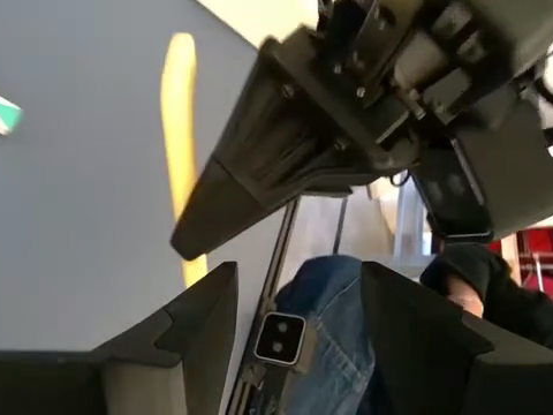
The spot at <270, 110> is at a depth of 0.132 m.
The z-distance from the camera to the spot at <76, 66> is 0.224 m.
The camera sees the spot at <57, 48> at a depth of 0.214 m.
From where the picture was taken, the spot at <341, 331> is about 0.508 m away.
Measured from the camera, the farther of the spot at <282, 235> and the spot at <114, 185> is the spot at <282, 235>.
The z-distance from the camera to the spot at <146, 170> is 0.262 m.
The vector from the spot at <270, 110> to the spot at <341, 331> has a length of 0.437 m.
